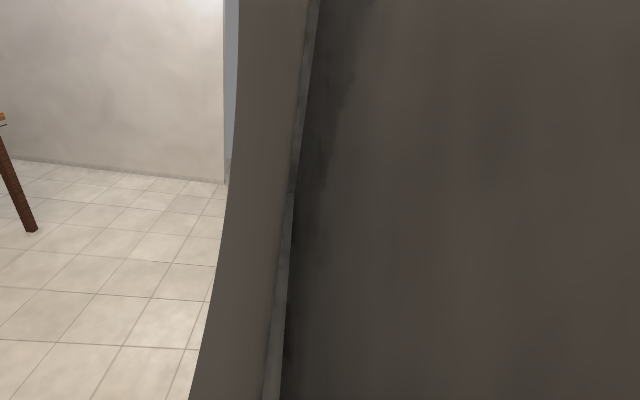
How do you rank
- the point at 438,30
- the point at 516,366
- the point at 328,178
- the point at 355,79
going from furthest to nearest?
the point at 328,178, the point at 355,79, the point at 438,30, the point at 516,366

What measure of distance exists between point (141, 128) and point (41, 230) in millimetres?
1142

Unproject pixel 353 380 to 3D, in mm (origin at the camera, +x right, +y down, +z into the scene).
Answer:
(29, 157, 243)

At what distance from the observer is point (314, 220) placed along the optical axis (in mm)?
710

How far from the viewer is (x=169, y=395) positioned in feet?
4.09

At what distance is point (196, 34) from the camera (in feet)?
7.46

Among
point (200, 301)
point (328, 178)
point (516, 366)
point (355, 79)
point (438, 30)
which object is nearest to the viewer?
point (516, 366)

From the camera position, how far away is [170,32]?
225.9 cm

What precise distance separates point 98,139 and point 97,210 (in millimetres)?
835

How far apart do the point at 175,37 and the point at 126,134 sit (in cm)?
103.4

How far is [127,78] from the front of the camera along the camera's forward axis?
7.916 feet

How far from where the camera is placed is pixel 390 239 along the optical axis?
7.80 inches

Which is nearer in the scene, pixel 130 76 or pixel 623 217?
pixel 623 217

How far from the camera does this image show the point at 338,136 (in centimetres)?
48.6

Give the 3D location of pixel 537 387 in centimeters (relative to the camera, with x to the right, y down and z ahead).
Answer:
(6.1, 5.3, 7.9)

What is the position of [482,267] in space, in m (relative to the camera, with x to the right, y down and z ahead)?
(0.061, 0.026, 0.105)

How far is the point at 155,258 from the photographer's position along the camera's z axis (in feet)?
6.31

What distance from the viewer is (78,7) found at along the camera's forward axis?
215.2cm

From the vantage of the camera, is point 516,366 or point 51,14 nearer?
point 516,366

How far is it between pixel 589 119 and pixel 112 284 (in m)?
2.16

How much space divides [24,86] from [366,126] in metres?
3.47

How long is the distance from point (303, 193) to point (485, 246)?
124.4 cm

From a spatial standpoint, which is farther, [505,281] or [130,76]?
[130,76]
